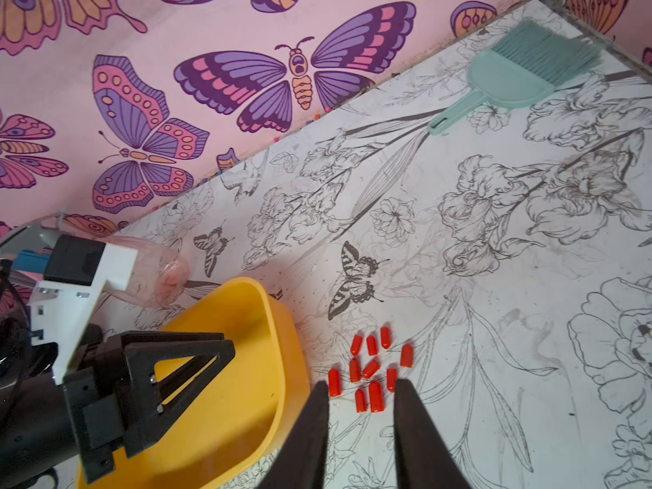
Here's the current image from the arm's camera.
- How much farther forward along the tool axis is the yellow tray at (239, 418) than the fingertips? A rough figure will do. Tell me briefly.
- Roughly 12 centimeters.
- Horizontal and vertical move so the jaws point at the yellow tray? A rough figure will do. Tell me briefly.
- Just 14 centimeters to the left and 21 centimeters down.
